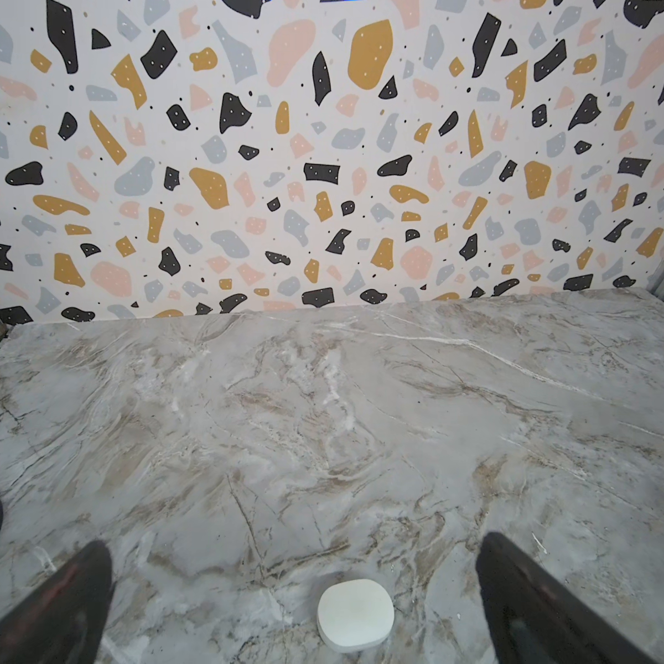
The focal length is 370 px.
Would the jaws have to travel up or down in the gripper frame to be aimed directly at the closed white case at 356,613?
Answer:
Move down.
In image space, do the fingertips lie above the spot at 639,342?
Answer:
No.
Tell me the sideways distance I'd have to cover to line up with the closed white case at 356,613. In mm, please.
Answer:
About 48 millimetres right.
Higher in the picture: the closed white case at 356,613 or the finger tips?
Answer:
The finger tips are higher in the picture.
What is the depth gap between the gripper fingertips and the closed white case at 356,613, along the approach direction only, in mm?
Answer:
Approx. 103 millimetres.
